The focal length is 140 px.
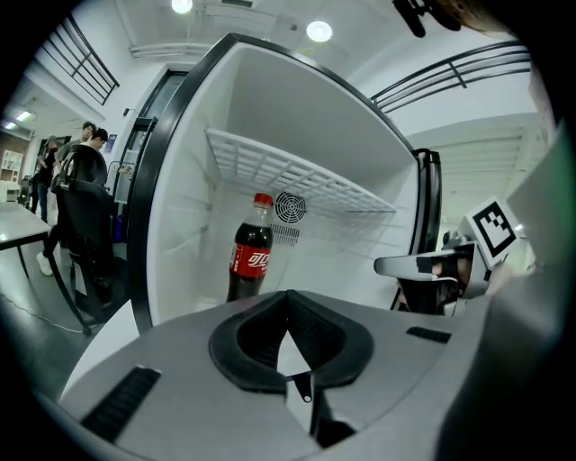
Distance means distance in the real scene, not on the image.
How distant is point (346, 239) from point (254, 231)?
0.279 metres

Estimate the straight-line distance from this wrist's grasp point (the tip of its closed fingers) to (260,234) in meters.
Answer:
0.112

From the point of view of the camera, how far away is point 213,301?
28.6 centimetres

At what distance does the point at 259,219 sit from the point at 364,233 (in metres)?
0.265

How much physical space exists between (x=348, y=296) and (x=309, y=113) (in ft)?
1.352

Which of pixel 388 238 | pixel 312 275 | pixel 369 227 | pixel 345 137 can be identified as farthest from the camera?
pixel 312 275

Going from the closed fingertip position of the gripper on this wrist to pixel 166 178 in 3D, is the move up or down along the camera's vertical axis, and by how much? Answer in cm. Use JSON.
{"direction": "up", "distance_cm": 9.1}

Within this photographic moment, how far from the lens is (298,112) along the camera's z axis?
18.0 centimetres

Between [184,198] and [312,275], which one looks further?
[312,275]

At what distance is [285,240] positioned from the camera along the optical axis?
0.347 meters

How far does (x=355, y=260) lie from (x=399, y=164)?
0.833ft

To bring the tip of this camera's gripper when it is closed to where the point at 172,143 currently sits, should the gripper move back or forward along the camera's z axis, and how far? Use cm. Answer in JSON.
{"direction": "back", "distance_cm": 3.3}

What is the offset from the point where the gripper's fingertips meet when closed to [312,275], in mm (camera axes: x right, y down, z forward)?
(68, 87, 276)

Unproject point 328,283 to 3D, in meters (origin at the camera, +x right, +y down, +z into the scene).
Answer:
(0.129, 0.175, 0.399)

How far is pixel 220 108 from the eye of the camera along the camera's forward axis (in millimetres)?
124

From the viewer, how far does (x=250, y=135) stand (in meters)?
0.233

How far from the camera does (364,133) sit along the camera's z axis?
0.193 metres

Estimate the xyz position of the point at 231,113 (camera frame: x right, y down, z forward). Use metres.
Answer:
(-0.085, -0.176, 0.164)

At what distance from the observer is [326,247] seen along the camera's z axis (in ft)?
1.290

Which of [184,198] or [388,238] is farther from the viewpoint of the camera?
[388,238]

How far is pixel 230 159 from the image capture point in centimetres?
18.5

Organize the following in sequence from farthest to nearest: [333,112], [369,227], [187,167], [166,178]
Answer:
[369,227] → [333,112] → [187,167] → [166,178]

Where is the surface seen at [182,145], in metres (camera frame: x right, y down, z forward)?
(-0.086, -0.068, 0.085)

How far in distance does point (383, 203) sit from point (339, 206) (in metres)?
0.130

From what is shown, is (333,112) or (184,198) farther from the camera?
(333,112)

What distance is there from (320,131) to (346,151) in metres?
0.080

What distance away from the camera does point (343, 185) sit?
208 millimetres
